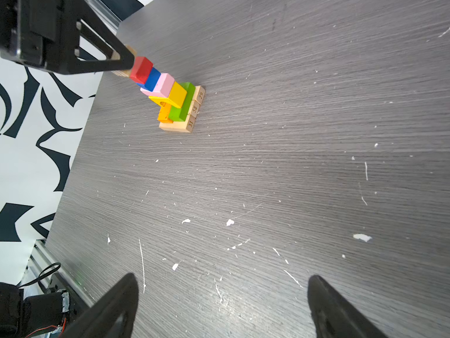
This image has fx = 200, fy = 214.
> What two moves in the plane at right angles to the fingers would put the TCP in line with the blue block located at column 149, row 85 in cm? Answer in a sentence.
Relative to where the gripper currently aims, the blue block located at column 149, row 85 lies 10.1 centimetres to the left and 6.3 centimetres up.
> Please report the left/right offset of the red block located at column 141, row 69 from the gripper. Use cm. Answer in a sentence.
I need to move sideways to line up with the red block located at column 141, row 69, and the move is 10.7 centimetres to the left.
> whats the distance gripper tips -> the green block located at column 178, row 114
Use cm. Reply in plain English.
Straight-line range from the fingertips to the green block located at column 178, row 114: 26.6 centimetres.
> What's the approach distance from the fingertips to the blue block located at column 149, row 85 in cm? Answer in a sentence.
In the pointing direction, the distance still to close between the jaws and the blue block located at column 149, row 85 is 23.9 centimetres.
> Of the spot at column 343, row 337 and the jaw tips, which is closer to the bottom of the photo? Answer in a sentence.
The spot at column 343, row 337 is closer to the bottom edge than the jaw tips.
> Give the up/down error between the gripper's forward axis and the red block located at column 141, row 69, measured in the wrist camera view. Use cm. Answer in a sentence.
The gripper's vertical error to the red block located at column 141, row 69, expressed in its own frame, is 8.2 centimetres up.
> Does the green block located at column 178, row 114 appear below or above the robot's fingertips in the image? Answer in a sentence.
In the image, the green block located at column 178, row 114 is above the robot's fingertips.
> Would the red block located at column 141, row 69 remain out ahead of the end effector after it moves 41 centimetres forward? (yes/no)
no
